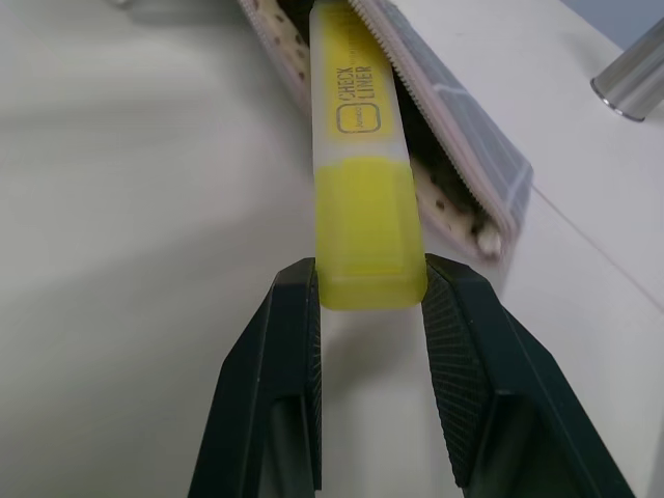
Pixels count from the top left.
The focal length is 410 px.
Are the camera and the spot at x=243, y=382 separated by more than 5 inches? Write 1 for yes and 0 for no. 0
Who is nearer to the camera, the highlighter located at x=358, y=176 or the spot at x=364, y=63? the highlighter located at x=358, y=176
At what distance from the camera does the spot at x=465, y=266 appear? 3.3 inches
